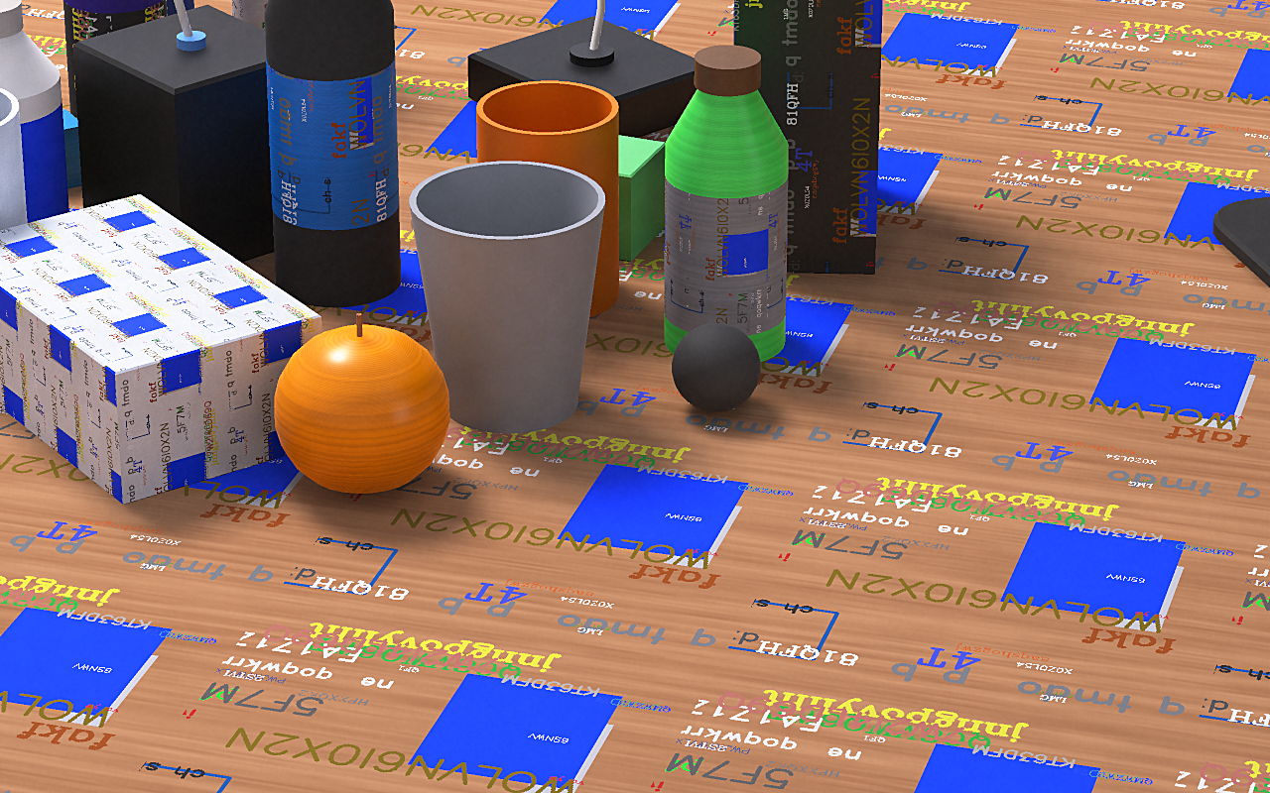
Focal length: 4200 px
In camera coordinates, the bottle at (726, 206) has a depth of 1.89 m.
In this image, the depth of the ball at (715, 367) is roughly 1.86 m.
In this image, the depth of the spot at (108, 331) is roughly 1.81 m.
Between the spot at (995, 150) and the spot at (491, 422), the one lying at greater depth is the spot at (995, 150).
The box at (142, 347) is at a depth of 1.79 m.
